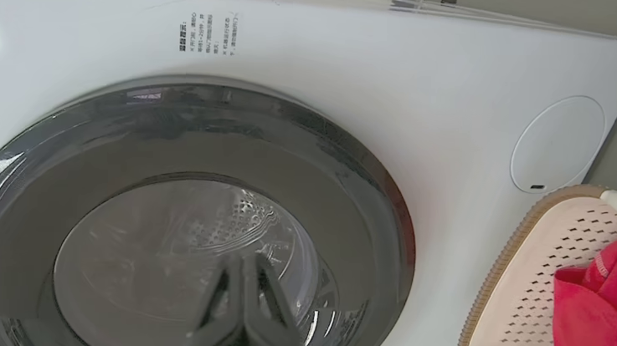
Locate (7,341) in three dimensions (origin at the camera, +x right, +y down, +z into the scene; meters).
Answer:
(-0.288, 0.164, 0.343)

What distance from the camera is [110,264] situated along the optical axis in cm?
40.2

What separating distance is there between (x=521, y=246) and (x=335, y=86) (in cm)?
21.3

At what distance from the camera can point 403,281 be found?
1.346 ft

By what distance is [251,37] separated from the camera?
11.94 inches

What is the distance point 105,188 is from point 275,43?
0.587ft

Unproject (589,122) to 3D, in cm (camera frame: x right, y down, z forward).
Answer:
(26.2, -4.6, 42.8)

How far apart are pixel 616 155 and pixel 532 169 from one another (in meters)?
0.081

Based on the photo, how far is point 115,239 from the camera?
39.1 centimetres

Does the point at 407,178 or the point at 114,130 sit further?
the point at 407,178

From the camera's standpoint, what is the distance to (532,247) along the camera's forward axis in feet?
1.265

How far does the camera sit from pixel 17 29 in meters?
0.261

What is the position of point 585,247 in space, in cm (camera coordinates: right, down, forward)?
(24.7, 6.9, 40.3)

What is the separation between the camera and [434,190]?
417mm

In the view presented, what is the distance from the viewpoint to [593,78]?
0.404 metres

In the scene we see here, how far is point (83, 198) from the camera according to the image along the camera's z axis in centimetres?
32.1

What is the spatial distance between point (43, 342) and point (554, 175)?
54.5 centimetres

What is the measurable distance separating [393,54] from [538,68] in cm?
13.4

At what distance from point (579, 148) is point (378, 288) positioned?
23.8cm

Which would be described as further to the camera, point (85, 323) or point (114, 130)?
point (85, 323)

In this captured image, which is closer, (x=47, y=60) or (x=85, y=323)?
(x=47, y=60)
